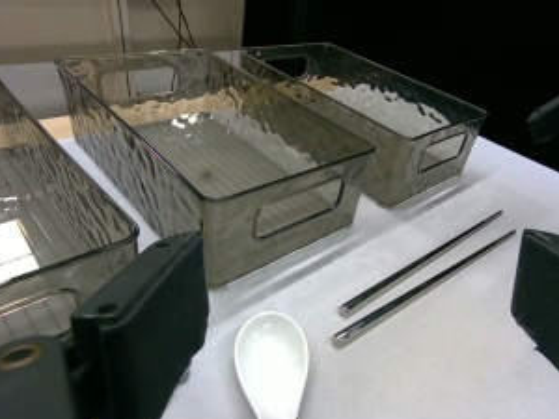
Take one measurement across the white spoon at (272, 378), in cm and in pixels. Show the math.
Physical size ≈ 3.7 cm
Edge pixels: (239, 378), (306, 378)
Size in pixels = 306 - 239 = 67 px
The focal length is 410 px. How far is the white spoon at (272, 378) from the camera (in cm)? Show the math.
Depth = focal length · physical size / size in pixels = 410 · 3.7 / 67 = 22.6 cm
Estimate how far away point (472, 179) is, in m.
0.482
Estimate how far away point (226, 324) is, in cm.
25.7
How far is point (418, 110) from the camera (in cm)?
50.1
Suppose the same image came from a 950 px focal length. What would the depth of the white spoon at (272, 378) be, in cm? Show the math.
Depth = focal length · physical size / size in pixels = 950 · 3.7 / 67 = 52.5 cm
